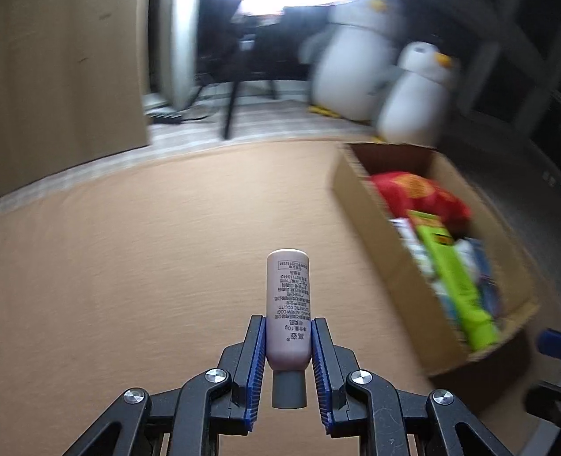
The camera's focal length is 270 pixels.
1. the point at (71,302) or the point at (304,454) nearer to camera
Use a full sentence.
Comparing the point at (71,302) and the point at (304,454), the smaller distance from the camera belongs to the point at (304,454).
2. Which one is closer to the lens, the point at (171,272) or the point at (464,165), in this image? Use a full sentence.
For the point at (171,272) versus the point at (464,165), closer to the camera is the point at (171,272).
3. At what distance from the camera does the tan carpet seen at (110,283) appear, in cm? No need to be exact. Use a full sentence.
Seen from the camera, the tan carpet seen at (110,283) lies at a depth of 22 centimeters.
